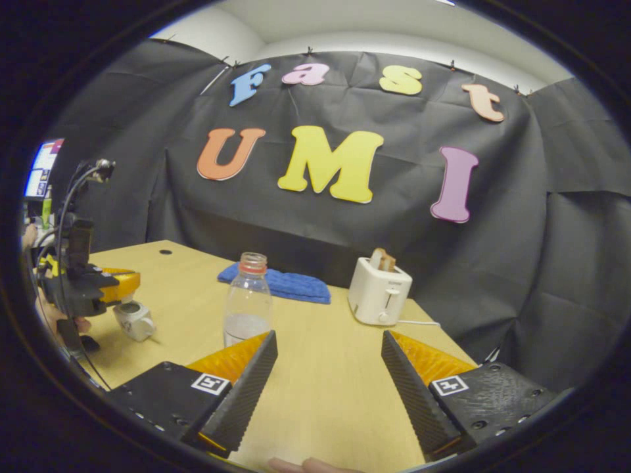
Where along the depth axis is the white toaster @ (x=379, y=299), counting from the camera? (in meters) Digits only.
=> 0.490
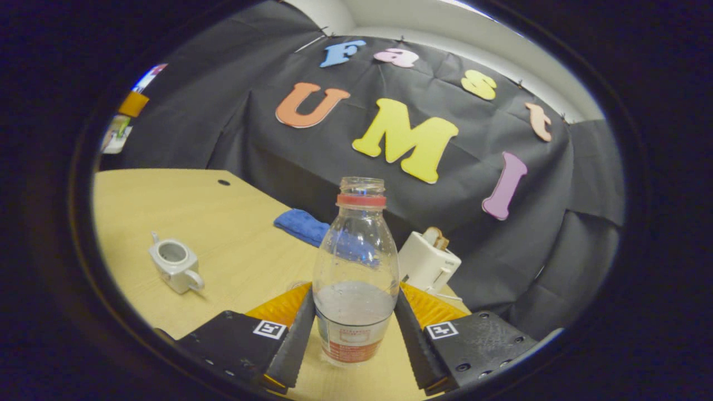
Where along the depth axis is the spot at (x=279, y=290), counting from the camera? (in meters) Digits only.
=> 0.265
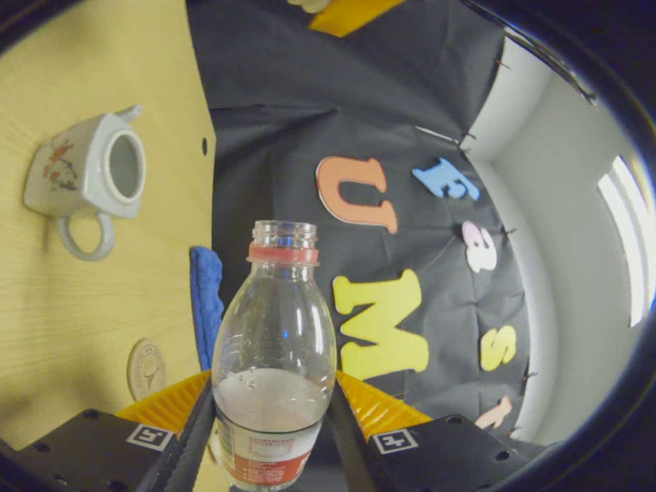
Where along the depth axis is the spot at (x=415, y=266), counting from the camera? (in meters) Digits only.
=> 0.869
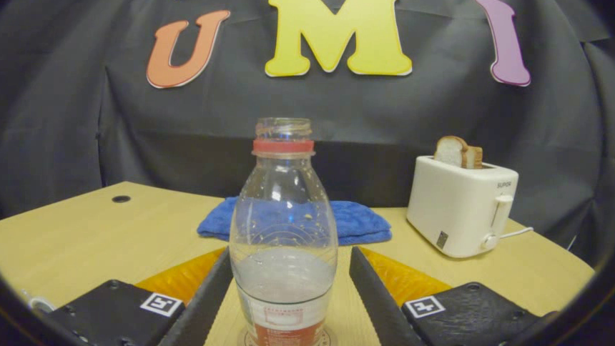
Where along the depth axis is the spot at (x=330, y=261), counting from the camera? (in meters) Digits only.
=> 0.120
